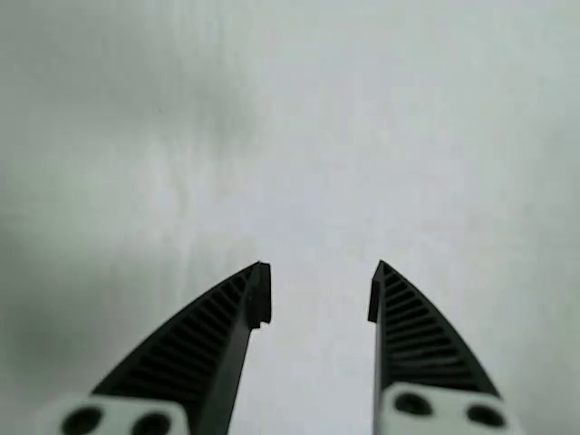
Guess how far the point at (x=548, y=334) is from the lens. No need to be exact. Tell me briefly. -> Its depth is about 21 centimeters.
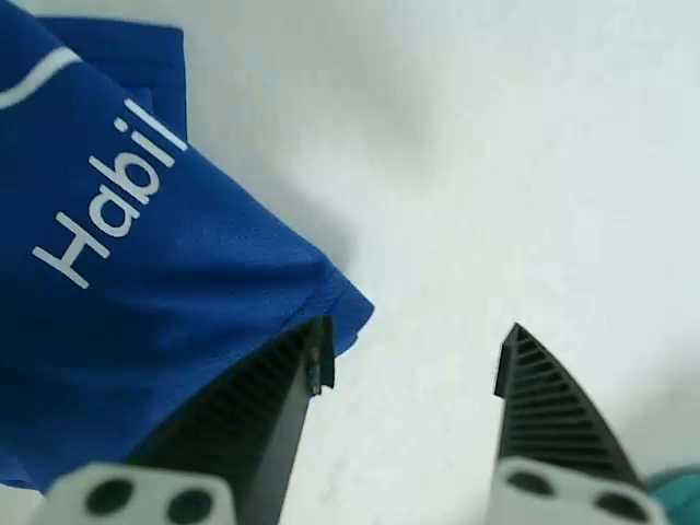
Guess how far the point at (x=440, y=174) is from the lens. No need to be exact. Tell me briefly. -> Its depth is about 17 centimeters.
